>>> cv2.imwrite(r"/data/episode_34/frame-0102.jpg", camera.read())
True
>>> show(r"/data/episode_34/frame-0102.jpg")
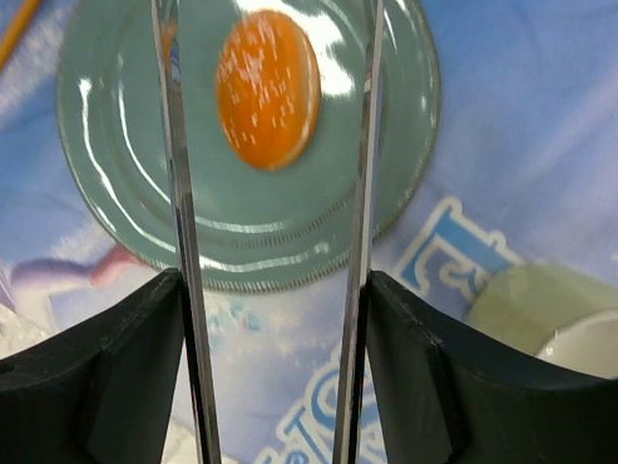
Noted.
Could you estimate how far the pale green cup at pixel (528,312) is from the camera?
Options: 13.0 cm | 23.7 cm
23.7 cm

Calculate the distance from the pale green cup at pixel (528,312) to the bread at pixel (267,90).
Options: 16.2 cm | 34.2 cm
16.2 cm

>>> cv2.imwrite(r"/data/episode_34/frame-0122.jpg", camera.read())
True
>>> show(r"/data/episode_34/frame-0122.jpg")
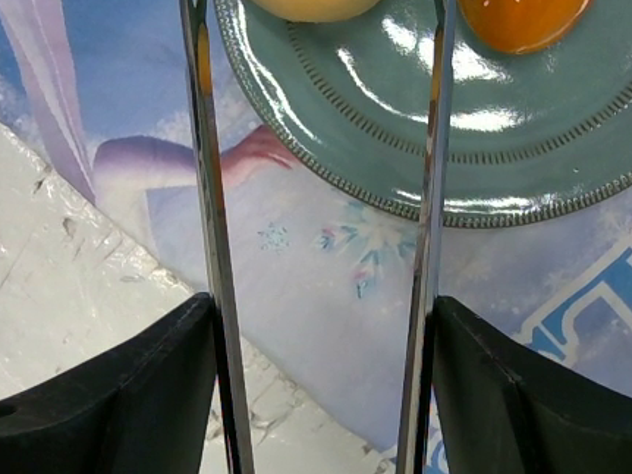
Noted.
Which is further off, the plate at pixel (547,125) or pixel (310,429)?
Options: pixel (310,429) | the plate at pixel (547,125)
pixel (310,429)

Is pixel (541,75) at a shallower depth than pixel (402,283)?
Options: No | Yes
Yes

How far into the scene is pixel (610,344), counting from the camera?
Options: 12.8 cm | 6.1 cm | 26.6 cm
26.6 cm

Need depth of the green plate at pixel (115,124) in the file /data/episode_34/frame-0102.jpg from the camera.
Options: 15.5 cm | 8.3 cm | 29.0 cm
29.0 cm

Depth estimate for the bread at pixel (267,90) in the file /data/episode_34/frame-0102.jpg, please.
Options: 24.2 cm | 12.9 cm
24.2 cm

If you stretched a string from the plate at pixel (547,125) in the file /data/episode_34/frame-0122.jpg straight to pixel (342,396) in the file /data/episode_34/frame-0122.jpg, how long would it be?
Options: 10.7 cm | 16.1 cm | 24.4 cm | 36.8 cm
16.1 cm

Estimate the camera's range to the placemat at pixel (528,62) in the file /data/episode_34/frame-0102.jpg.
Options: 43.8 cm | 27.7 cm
27.7 cm

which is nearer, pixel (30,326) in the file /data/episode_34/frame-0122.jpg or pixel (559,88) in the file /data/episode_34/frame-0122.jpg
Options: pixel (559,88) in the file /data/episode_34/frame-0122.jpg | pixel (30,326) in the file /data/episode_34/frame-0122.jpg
pixel (559,88) in the file /data/episode_34/frame-0122.jpg

